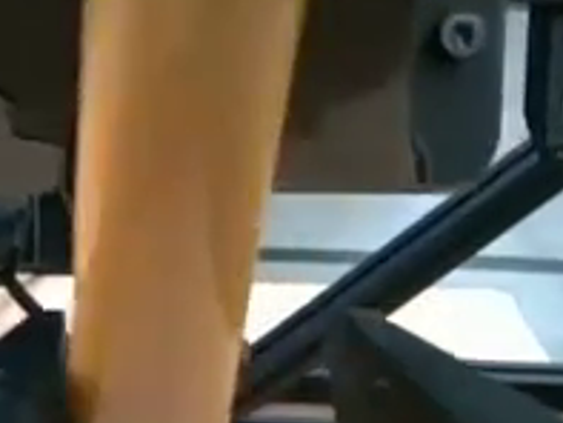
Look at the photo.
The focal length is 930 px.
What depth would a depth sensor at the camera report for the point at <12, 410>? 7.6 centimeters.
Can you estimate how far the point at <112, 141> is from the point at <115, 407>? Somewhere around 3.2 centimeters.
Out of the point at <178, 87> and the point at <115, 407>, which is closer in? The point at <178, 87>.
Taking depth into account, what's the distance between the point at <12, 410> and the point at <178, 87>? About 3.0 centimeters apart.
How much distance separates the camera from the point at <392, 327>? Somewhere near 10.1 centimeters.
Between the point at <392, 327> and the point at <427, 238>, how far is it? Somewhere around 31.6 centimeters.
